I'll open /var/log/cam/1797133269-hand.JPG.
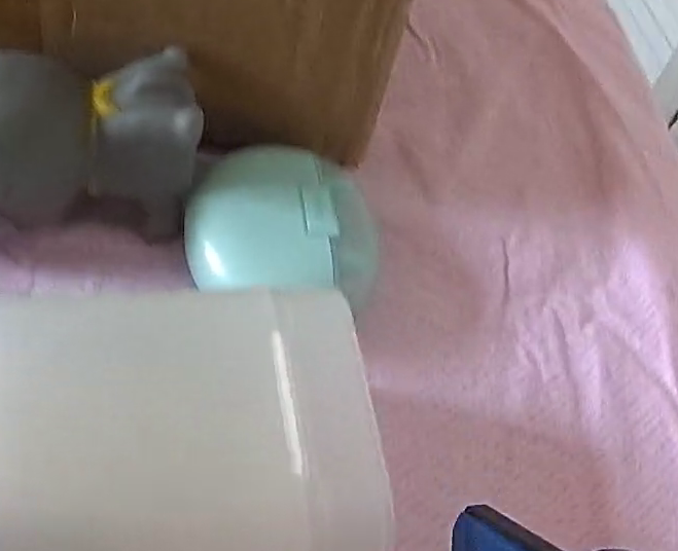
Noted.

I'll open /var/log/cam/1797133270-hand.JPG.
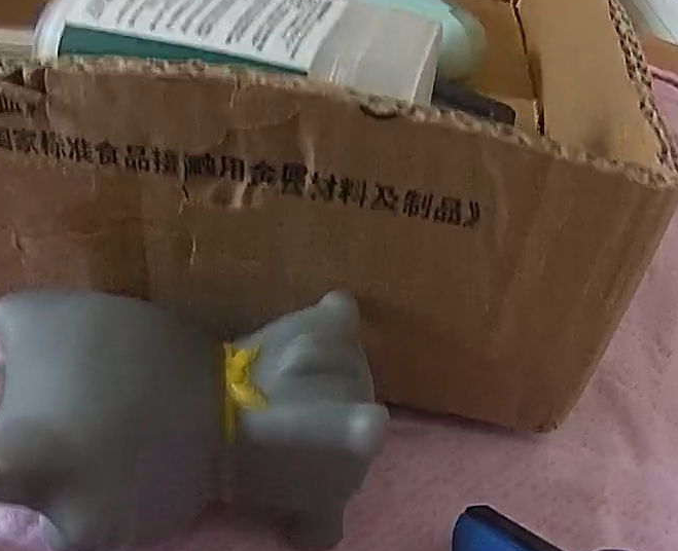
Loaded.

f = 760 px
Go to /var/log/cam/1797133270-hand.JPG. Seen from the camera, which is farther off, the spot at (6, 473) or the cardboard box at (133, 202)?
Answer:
cardboard box at (133, 202)
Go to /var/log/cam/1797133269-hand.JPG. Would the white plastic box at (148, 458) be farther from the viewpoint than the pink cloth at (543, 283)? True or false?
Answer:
false
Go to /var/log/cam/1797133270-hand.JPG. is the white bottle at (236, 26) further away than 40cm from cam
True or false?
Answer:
false
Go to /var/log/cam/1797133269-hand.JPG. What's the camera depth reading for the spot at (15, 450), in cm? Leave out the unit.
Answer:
12.0
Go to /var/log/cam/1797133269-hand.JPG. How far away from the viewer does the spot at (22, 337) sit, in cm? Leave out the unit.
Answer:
13.2
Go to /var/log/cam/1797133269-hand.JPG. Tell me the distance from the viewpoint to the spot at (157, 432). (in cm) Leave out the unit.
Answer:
12.7
